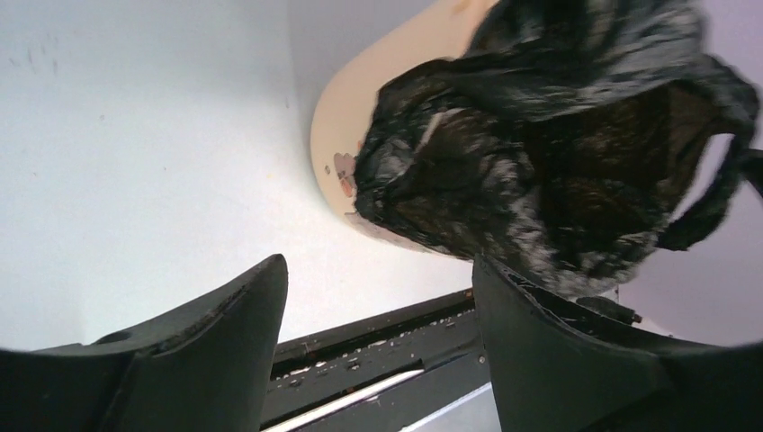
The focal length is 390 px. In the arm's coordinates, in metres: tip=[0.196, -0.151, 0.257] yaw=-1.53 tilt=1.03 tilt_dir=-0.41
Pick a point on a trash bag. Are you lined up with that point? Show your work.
Trash bag: pixel (515, 137)
Spot straight below the gripper: (225, 238)
Offset right in the picture: about 0.075 m
Offset up in the picture: about 0.056 m
Picture right, in the arm's axes = (cos(yaw), sin(yaw)) = (cos(-1.53), sin(-1.53)) = (0.041, -0.999)
Picture up, in the arm's axes = (-sin(yaw), cos(yaw)) = (0.999, 0.041)
Move = offset right * picture right + offset up * picture up = 0.075 * (0.041, -0.999) + 0.056 * (0.999, 0.041) = (0.059, -0.073) m
Goal = tip + move = (0.196, -0.151) + (0.059, -0.073) = (0.255, -0.224) m
Distance to move = sqrt(0.059^2 + (-0.073)^2) = 0.094 m
Lined up (within 0.02 m)? 0.094 >= 0.02, so no
